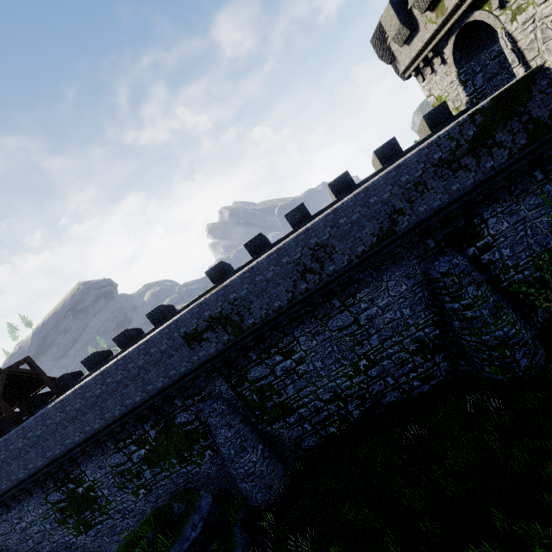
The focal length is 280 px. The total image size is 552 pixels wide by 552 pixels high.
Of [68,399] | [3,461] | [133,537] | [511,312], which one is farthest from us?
[3,461]

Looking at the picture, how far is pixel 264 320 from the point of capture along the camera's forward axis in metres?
13.1

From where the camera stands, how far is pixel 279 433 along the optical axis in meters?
15.0

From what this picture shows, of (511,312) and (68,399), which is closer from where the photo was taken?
(511,312)

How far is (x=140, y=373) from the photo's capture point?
14.0m

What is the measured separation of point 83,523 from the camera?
16984 millimetres

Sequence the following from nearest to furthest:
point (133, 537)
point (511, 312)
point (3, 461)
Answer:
point (511, 312)
point (133, 537)
point (3, 461)

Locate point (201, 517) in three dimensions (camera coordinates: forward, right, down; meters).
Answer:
(12.84, -3.47, 11.26)

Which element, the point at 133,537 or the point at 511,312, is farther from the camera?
the point at 133,537

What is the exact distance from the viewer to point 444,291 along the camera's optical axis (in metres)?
12.2

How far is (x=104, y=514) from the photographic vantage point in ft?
55.0

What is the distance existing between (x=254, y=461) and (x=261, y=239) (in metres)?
11.8

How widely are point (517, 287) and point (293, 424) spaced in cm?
1270

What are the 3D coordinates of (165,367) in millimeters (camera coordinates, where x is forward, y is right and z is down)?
(13852, -5562, 4610)

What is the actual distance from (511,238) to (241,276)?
39.8ft

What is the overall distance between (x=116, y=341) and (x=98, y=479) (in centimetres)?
795

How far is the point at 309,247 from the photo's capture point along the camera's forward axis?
1224cm

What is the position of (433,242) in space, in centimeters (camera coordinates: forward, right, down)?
(1245, 710, -150)

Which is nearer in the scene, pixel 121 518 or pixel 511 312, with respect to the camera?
pixel 511 312

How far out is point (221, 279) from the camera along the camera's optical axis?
17.2 meters

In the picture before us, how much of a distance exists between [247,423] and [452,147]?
15957 mm

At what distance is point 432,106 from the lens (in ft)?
55.7

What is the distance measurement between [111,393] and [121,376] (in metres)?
1.20
